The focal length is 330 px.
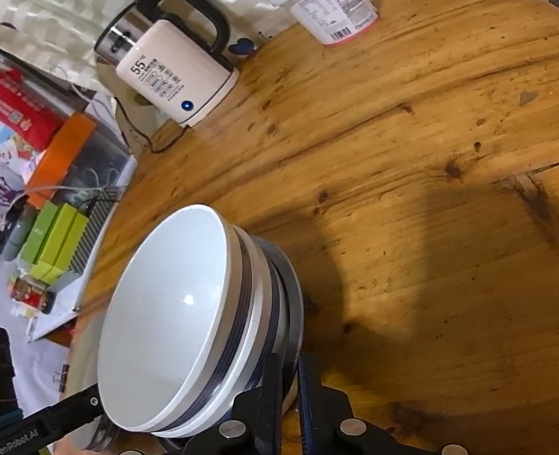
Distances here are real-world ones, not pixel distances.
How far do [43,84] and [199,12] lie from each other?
560 millimetres

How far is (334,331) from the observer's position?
163mm

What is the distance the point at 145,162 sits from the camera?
2.159ft

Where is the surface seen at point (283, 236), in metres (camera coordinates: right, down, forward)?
(0.003, 0.006, 0.230)

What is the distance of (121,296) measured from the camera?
0.175 m

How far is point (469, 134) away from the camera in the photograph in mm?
170

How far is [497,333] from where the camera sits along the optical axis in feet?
0.357

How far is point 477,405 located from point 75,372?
1.330 ft

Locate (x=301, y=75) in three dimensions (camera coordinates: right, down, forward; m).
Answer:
(0.026, -0.186, 0.367)

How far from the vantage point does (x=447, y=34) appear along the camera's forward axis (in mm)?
236

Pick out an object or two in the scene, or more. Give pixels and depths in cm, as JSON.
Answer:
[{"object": "white tub", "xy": [334, 8], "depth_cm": 31.1}, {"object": "cream electric kettle", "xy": [172, 75], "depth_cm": 47.2}, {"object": "dark grey dish", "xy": [292, 289], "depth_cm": 14.2}]

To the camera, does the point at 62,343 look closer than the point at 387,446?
No

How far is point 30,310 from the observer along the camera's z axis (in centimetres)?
93.0

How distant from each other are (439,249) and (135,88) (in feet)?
1.774

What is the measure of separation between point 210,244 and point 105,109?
81.0 cm

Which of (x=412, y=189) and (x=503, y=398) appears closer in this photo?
(x=503, y=398)

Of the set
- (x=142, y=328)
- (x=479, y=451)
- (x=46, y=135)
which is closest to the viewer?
(x=479, y=451)

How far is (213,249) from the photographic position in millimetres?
166
